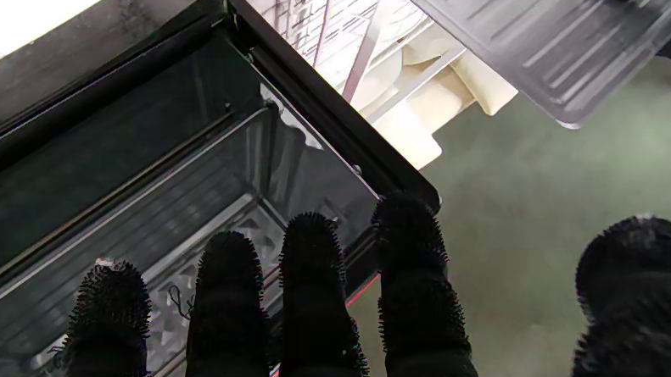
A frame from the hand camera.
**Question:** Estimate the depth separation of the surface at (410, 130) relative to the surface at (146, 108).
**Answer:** Around 521 mm

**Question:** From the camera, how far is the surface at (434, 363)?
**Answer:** Around 99 mm

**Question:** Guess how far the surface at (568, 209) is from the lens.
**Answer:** Around 809 mm

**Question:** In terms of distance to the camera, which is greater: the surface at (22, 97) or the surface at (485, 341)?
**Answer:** The surface at (485, 341)

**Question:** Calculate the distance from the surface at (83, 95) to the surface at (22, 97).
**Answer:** Around 45 mm

